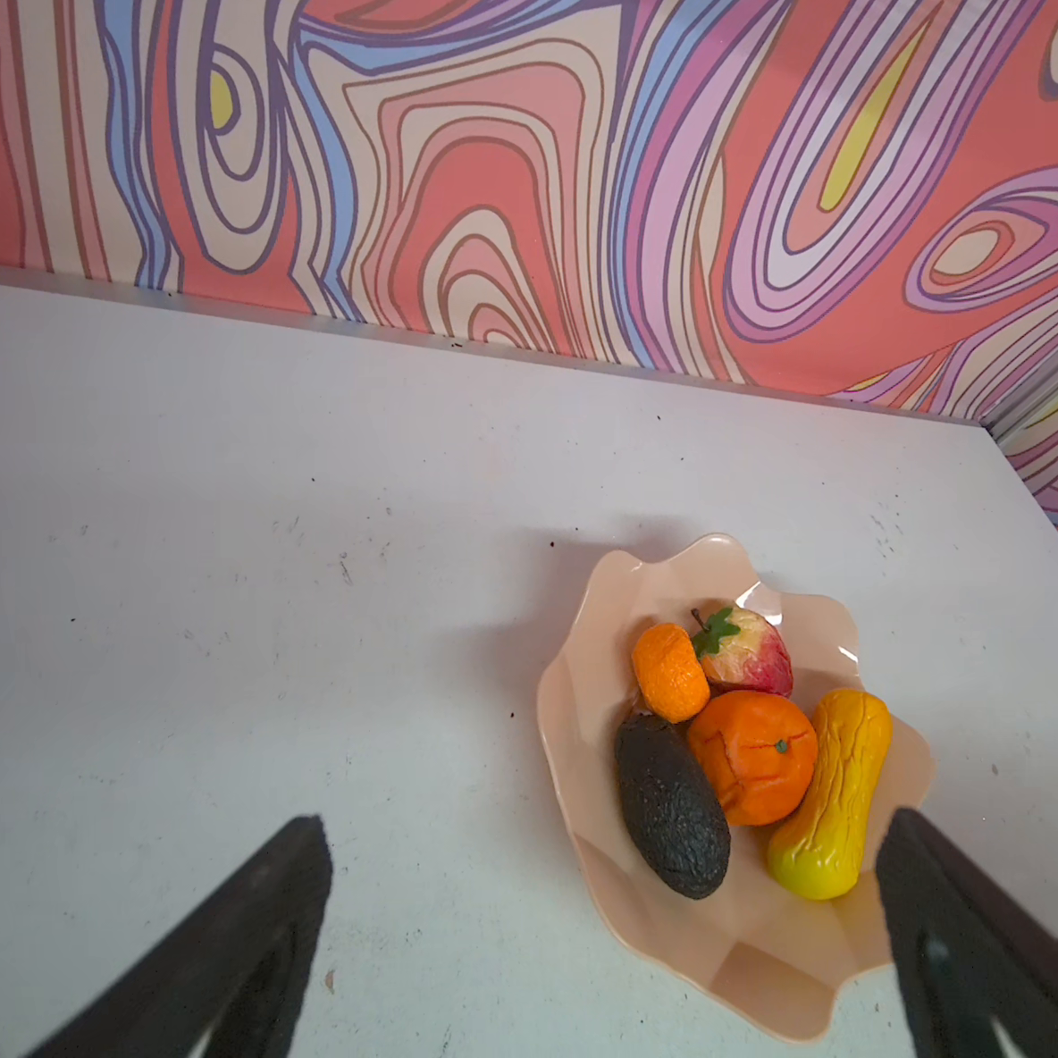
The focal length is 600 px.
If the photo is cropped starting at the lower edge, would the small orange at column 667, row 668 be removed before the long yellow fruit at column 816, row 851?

no

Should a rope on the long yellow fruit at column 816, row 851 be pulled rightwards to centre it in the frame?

no

